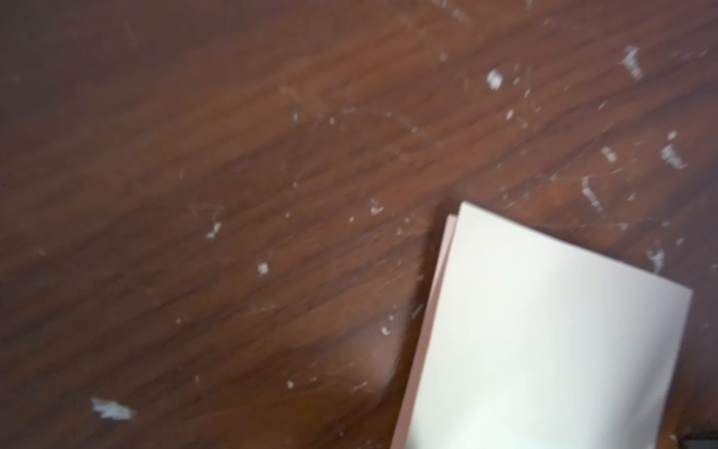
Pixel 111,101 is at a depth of 9.0 cm.
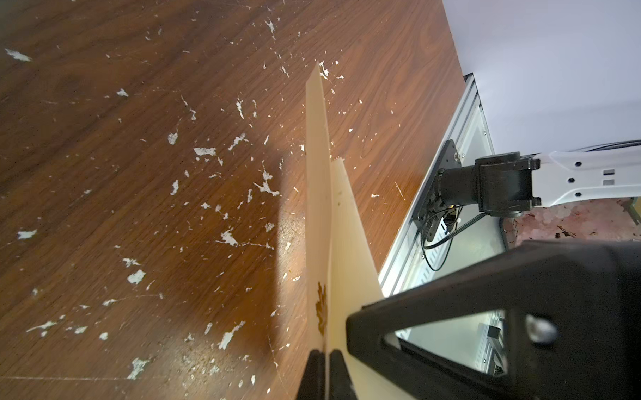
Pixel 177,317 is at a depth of 17.7 cm.
